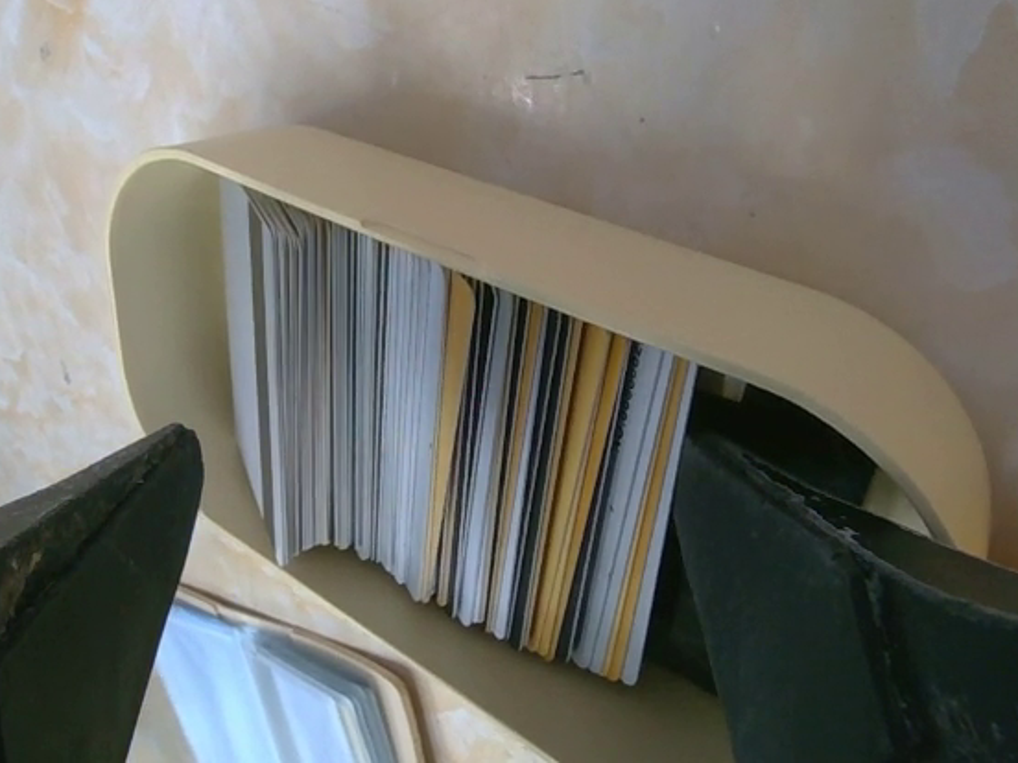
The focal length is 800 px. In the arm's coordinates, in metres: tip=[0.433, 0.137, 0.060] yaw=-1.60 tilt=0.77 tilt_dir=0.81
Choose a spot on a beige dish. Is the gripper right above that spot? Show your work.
Beige dish: pixel (757, 328)
Spot straight below the gripper: (460, 418)
Offset right in the image ≈ 0.051 m
Offset up in the image ≈ 0.031 m
Image right, in the arm's axes = (cos(yaw), sin(yaw)) = (cos(-1.60), sin(-1.60)) = (-0.029, -1.000)
Image up, in the arm's axes = (-sin(yaw), cos(yaw)) = (1.000, -0.029)
Move = offset right · image right + offset up · image up = 0.051 · (-0.029, -1.000) + 0.031 · (1.000, -0.029) = (0.030, -0.052) m
Target = tip + move = (0.433, 0.137) + (0.030, -0.052) = (0.463, 0.085) m
Distance to move = √(0.030² + (-0.052)²) = 0.060 m
Lined up (within 0.02 m)? 0.060 ≥ 0.02, so no
